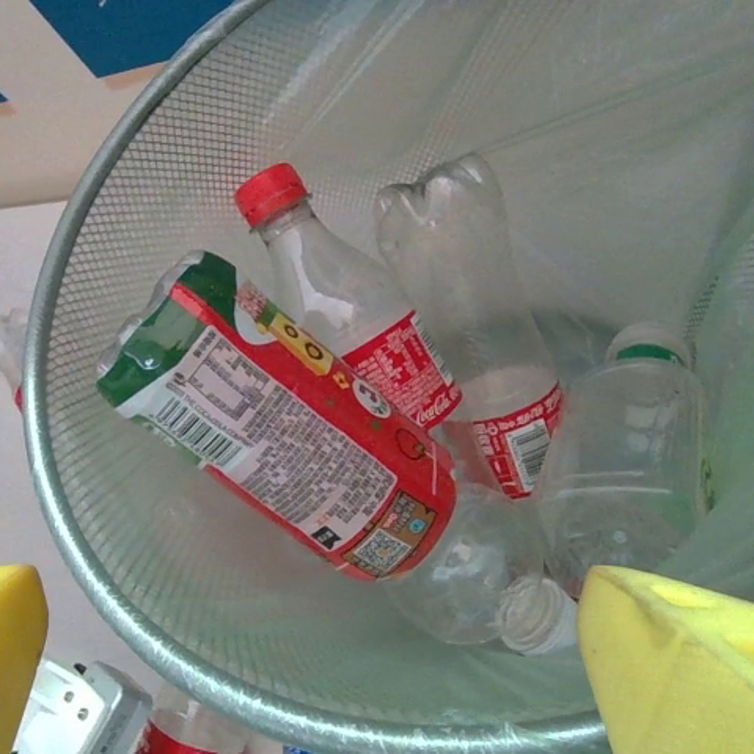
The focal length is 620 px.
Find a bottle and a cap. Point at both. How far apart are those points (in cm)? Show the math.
Bottle: at (440, 223), depth ≈ 28.5 cm
Cap: at (277, 187), depth ≈ 25.8 cm
Offset in the image plane ≈ 7.5 cm
Depth offset = 28.5 − 25.8 = 2.7 cm
Distance = √(offset in the image plane² + depth offset²) = √(7.5² + 2.7²) = 8.0 cm
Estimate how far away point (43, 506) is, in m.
0.176
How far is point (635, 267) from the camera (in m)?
0.290
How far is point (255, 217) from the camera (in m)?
0.262
